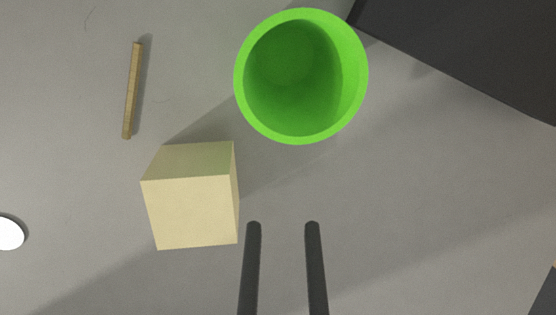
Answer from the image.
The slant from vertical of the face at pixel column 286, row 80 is 90°.
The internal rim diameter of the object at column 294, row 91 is 0.040 m.
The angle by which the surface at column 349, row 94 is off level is 87°.
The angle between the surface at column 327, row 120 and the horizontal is 87°.
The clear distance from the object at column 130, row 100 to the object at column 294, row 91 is 0.050 m.
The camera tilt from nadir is 26°.
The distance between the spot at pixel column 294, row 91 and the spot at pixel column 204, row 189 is 0.064 m.
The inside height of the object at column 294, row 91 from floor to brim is 0.056 m.
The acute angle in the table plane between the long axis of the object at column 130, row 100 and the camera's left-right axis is 73°.
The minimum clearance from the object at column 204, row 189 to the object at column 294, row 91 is 0.031 m.
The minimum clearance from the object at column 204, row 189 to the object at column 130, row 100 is 0.015 m.
